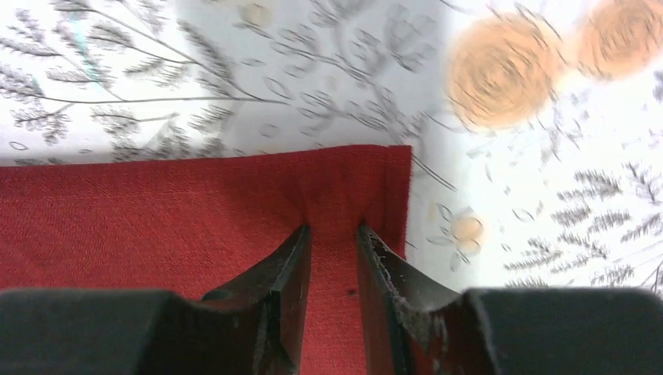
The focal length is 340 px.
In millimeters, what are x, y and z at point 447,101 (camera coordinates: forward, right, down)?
(127, 43, -34)

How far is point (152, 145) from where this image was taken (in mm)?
143

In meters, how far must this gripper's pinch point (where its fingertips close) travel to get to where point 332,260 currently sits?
0.017

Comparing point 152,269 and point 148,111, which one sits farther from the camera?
point 152,269

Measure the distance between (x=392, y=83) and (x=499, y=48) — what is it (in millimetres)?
39

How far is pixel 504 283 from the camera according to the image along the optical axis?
0.530 ft

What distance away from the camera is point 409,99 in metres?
0.128

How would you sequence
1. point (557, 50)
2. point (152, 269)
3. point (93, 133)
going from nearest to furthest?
1. point (557, 50)
2. point (93, 133)
3. point (152, 269)

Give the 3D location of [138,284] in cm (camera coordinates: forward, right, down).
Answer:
(17.2, -10.0, 4.8)

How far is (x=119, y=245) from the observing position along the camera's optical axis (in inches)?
6.36

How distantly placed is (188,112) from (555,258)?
17.3cm

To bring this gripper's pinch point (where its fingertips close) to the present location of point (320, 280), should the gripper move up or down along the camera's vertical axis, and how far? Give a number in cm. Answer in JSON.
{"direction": "down", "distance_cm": 2.5}

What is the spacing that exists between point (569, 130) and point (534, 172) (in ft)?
0.065

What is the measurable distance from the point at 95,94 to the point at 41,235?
0.261 feet

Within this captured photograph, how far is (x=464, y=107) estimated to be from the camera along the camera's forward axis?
0.419 feet

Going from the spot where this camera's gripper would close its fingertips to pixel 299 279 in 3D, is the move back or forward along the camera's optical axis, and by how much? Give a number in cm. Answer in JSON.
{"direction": "back", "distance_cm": 4.0}

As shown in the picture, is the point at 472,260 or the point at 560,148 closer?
the point at 560,148

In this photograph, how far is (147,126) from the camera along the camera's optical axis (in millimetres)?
139

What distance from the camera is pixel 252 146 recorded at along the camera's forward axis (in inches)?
5.51

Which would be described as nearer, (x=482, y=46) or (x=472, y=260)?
(x=482, y=46)

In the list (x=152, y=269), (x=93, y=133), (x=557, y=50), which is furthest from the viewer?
(x=152, y=269)

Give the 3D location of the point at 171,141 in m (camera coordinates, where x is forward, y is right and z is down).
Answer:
(0.141, -0.068, -0.021)

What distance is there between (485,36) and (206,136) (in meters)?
0.113

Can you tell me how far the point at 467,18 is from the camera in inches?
4.52

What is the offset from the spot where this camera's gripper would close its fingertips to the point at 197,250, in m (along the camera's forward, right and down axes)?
(0.012, -0.065, 0.010)

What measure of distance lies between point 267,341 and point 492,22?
12.1 centimetres

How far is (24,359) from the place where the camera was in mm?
30
